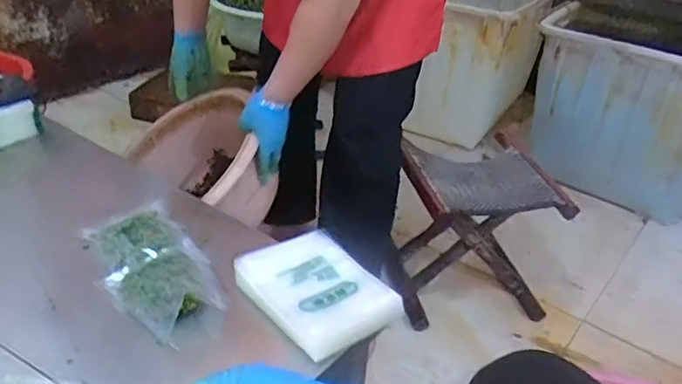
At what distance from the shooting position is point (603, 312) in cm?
125.9

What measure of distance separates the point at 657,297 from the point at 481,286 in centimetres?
38.8

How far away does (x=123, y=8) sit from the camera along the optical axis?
6.720 feet

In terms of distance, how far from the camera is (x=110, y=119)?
1.898 metres

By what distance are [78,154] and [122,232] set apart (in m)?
0.216

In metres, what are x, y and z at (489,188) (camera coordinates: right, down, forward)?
(0.294, -0.008, 1.178)

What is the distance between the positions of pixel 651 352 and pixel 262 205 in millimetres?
832

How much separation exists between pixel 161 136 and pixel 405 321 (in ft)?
2.018

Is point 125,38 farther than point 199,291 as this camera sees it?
Yes

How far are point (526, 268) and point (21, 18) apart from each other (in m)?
1.632

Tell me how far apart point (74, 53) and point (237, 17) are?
0.885 m

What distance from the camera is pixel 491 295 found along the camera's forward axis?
51.51 inches

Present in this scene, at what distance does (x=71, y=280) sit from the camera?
611 mm

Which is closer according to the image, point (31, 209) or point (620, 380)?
point (31, 209)

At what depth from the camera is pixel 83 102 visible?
1.961 metres

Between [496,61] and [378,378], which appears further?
[496,61]

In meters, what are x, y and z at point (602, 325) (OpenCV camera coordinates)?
(0.543, 0.277, 1.239)

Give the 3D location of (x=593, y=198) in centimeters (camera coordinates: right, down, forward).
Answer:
(73.6, 1.9, 173.6)

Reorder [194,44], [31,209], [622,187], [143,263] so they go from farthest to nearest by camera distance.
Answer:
[622,187] > [194,44] > [31,209] > [143,263]

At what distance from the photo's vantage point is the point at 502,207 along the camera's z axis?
115.1cm

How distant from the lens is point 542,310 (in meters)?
1.264

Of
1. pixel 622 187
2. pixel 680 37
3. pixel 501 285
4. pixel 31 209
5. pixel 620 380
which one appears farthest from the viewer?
pixel 622 187

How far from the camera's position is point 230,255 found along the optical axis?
65.5cm
